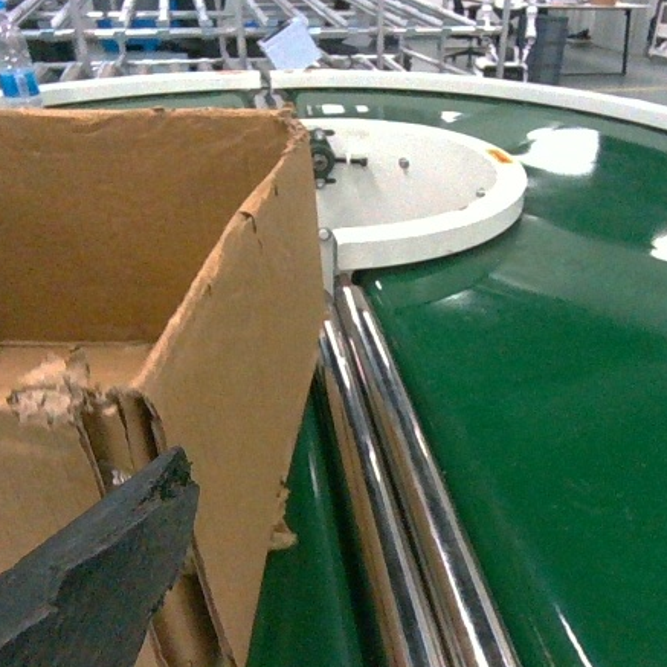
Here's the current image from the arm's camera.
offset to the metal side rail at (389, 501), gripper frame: 1.4 centimeters left; 22.7 centimeters down; 21.5 centimeters forward
